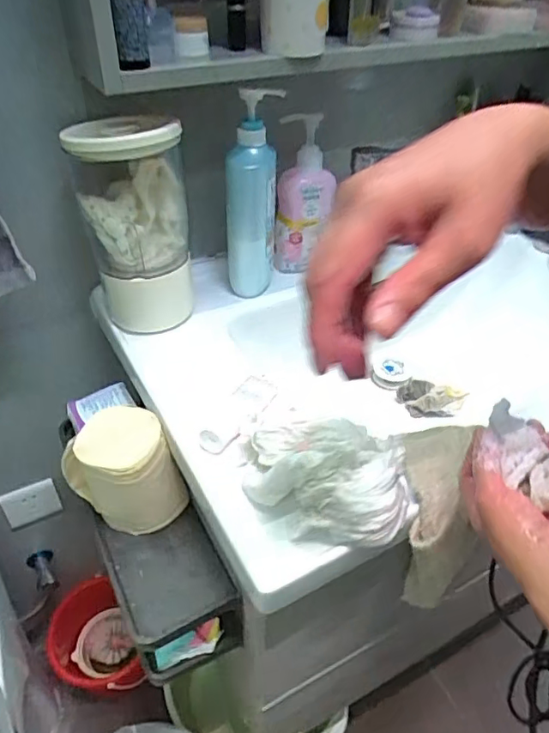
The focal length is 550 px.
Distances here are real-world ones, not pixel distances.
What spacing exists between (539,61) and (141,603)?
97.1 cm

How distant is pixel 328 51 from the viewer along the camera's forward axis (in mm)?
601

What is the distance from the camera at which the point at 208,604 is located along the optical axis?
56.7 cm

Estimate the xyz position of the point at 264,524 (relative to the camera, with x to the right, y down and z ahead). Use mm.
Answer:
(-9, 143, 497)

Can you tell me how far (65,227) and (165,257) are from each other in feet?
0.40

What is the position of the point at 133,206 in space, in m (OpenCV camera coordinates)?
(-0.169, -0.191, 0.654)

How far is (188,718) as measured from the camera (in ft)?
3.59

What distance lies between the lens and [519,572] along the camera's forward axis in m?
0.36

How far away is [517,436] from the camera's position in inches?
16.50

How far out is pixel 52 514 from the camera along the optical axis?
3.194 ft

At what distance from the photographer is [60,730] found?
1.05m

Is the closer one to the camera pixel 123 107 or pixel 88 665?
pixel 123 107

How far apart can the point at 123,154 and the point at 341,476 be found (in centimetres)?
38.7

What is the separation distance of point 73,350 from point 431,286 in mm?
715

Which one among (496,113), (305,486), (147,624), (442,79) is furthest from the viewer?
(442,79)

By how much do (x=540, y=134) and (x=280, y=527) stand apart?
0.37m

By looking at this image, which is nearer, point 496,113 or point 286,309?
point 496,113

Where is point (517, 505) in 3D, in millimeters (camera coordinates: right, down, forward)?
(173, 99, 390)

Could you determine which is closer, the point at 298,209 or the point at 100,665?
the point at 298,209

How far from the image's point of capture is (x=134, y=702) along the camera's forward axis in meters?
1.12

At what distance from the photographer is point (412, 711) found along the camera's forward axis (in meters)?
1.09

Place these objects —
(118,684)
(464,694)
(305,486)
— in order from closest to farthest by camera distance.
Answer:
(305,486) < (118,684) < (464,694)

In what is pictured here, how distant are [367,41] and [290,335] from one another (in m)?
0.38
